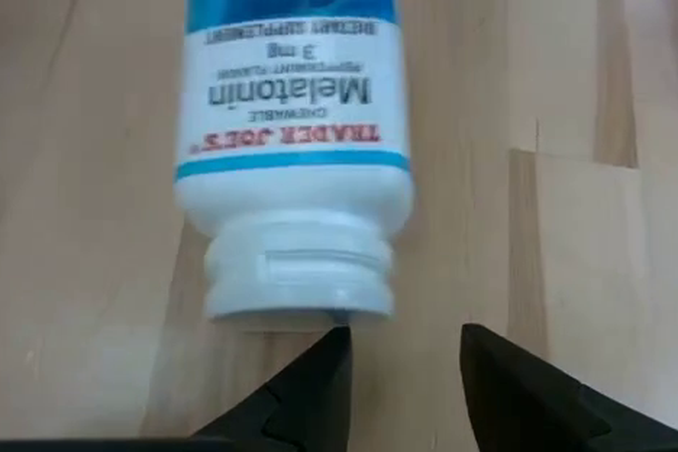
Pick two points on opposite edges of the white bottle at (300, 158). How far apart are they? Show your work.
Physical size ~ 4.4 cm
Edge pixels: (178, 158), (407, 158)
Size in pixels = 407 - 178 = 229 px
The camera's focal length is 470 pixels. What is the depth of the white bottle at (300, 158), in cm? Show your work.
Distance from the camera = focal length * physical size / size in pixels = 470 * 4.4 / 229 = 9.0 cm
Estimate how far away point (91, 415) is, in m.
0.11
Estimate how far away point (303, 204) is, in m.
0.09
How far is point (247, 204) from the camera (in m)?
0.09
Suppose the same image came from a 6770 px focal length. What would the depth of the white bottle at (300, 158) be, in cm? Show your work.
Distance from the camera = focal length * physical size / size in pixels = 6770 * 4.4 / 229 = 130.1 cm
